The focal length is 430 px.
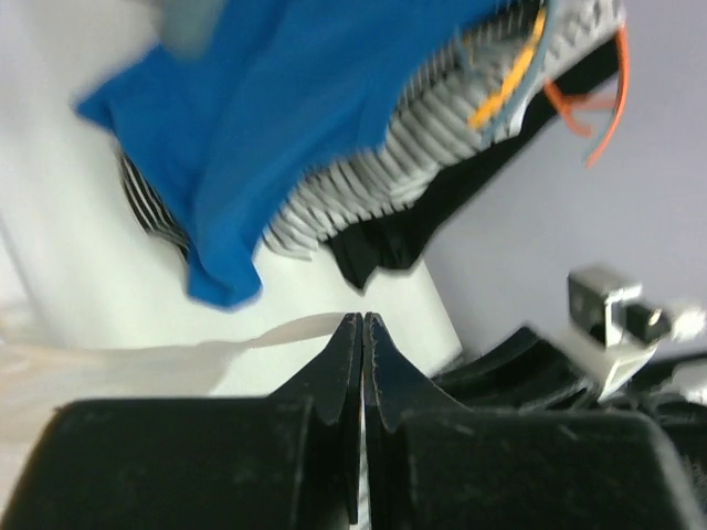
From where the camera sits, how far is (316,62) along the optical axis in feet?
1.31

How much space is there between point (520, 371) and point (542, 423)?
0.28 meters

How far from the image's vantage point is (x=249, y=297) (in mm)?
554

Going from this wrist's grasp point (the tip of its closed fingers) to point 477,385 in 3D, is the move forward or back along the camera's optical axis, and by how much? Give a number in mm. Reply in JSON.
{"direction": "forward", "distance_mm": 135}

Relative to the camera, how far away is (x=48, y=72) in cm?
49.3

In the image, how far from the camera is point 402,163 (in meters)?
0.55

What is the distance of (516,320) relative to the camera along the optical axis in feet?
2.81

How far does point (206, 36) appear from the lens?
49.5cm

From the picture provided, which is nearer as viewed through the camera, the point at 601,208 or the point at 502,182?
the point at 601,208

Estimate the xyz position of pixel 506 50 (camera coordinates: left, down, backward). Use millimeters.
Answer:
(-115, -169, -335)

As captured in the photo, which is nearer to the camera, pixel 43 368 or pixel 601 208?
pixel 43 368

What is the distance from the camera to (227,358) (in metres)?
0.52

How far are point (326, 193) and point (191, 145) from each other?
0.18m

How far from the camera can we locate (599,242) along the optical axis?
733mm

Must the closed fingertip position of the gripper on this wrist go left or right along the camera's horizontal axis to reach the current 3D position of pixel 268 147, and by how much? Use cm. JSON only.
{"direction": "left", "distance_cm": 8.8}

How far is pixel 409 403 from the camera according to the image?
0.07 metres

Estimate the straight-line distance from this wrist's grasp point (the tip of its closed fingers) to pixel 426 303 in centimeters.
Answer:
73.2

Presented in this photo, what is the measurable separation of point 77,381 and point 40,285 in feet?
0.33

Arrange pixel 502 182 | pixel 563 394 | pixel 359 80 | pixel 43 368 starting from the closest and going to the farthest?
pixel 563 394 < pixel 359 80 < pixel 43 368 < pixel 502 182

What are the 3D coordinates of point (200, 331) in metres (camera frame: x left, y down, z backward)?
(0.188, 0.078, -0.510)

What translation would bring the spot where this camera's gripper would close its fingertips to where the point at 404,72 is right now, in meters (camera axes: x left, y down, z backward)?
(-0.036, -0.175, -0.196)

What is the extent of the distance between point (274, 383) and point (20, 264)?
30.3cm

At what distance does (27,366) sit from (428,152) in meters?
0.47

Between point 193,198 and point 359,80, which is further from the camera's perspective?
point 193,198

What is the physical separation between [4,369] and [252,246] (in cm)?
27.9

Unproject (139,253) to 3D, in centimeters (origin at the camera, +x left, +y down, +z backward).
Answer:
(25.2, -1.4, -49.2)

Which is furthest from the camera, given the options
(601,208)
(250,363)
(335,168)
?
(601,208)
